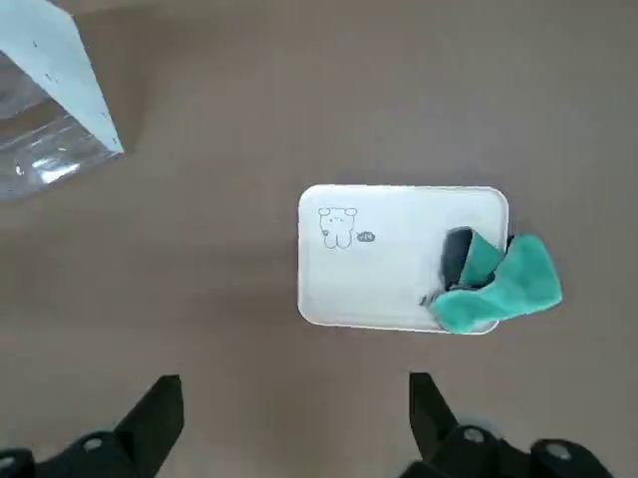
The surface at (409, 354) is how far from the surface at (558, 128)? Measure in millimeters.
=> I'd say 397 mm.
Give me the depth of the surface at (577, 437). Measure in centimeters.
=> 58.2 cm, roughly.
